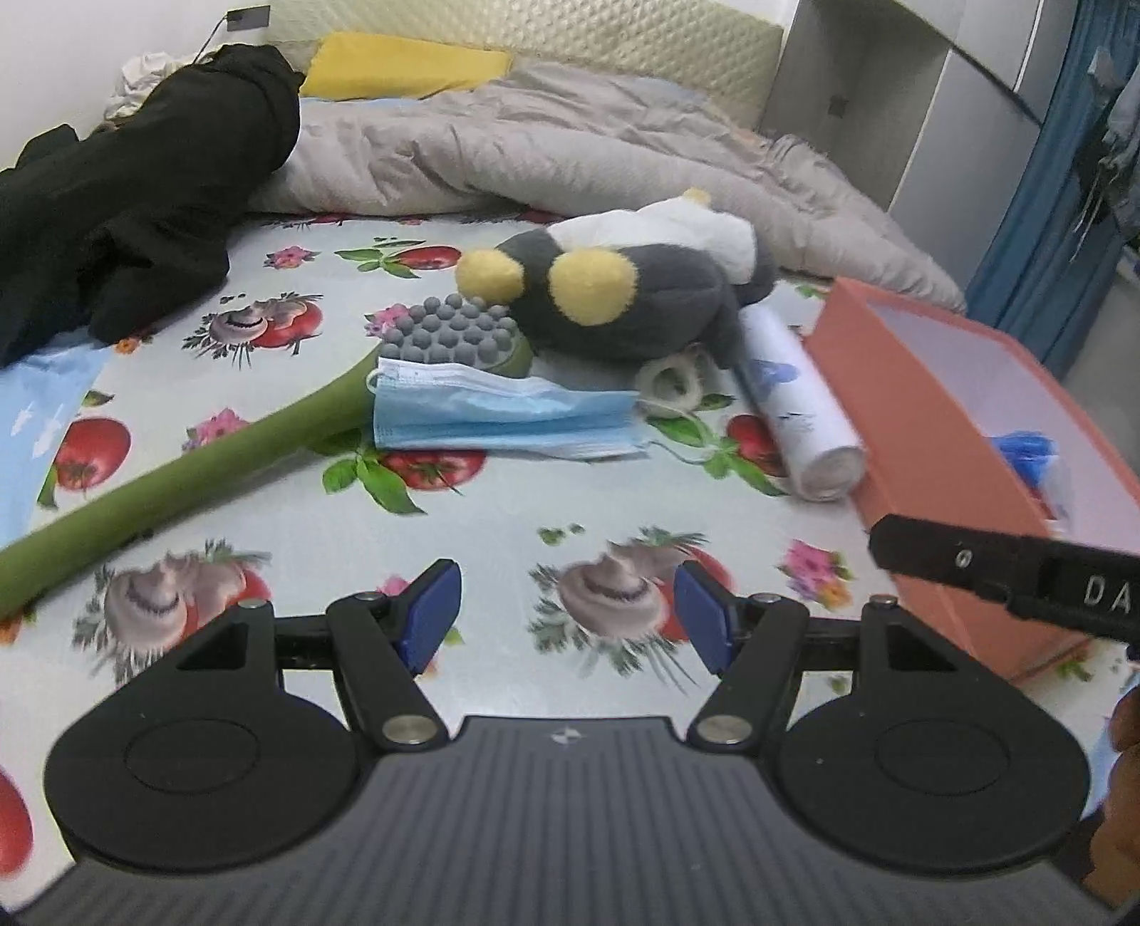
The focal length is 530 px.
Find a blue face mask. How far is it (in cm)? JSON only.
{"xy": [498, 421], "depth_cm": 34.0}
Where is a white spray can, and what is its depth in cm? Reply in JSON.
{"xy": [797, 406], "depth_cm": 36.9}
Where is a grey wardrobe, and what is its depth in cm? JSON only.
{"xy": [926, 107], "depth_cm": 130.4}
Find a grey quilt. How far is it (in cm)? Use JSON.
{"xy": [570, 149], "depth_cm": 59.2}
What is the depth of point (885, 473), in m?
0.34
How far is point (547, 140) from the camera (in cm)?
60.0
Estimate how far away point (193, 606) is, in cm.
21.2
